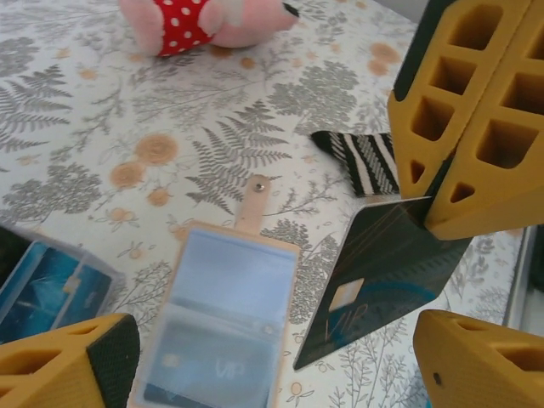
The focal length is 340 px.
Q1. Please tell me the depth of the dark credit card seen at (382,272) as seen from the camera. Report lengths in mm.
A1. 96 mm

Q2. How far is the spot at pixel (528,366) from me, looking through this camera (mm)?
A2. 69 mm

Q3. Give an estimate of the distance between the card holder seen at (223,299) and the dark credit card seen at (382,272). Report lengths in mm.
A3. 196 mm

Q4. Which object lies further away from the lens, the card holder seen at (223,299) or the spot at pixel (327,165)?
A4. the spot at pixel (327,165)

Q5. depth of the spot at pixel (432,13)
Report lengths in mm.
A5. 92 mm

